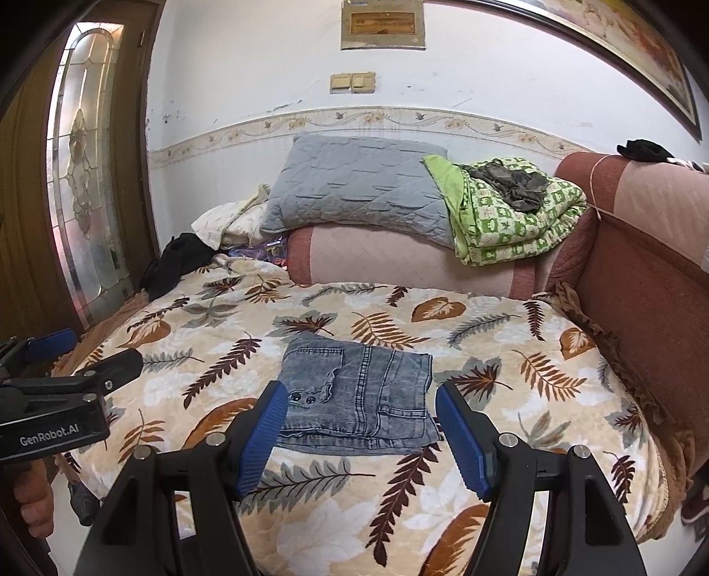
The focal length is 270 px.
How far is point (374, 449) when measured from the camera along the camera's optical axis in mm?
328

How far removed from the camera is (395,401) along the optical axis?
14.54 inches

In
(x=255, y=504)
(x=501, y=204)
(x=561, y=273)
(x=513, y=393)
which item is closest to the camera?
(x=255, y=504)

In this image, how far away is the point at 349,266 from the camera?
0.804 metres

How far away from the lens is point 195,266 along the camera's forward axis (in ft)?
2.722

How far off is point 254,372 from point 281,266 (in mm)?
471

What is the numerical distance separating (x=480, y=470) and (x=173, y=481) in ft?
0.312

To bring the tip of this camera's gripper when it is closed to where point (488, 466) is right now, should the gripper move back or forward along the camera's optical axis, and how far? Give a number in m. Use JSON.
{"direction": "back", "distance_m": 0.064}

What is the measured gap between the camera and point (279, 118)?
85.1cm

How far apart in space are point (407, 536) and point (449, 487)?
0.087 meters

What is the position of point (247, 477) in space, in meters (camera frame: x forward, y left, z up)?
(0.068, 0.034, -0.051)

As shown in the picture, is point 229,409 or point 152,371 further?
point 152,371

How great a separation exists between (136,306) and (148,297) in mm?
61

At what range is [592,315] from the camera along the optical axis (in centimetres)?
59.1

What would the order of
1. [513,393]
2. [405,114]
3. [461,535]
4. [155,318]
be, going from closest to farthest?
1. [461,535]
2. [513,393]
3. [155,318]
4. [405,114]

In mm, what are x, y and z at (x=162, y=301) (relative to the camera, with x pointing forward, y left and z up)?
(681, 607, 34)

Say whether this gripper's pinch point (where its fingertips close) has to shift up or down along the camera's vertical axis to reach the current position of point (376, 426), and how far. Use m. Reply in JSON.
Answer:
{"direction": "down", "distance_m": 0.108}

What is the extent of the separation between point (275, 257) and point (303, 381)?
551 mm

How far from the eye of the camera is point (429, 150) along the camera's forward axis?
77.2 centimetres

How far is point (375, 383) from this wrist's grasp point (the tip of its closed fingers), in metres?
0.283

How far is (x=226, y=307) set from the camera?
656 mm

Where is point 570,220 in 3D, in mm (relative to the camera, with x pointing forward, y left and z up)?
(598, -636, 276)

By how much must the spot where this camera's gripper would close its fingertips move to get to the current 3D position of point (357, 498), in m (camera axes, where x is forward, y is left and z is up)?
(0.146, 0.003, -0.188)

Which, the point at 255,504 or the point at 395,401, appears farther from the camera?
the point at 395,401

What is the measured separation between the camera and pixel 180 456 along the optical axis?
6.5 cm

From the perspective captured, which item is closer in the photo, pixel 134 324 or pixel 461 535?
pixel 461 535

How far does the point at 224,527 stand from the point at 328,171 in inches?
34.14
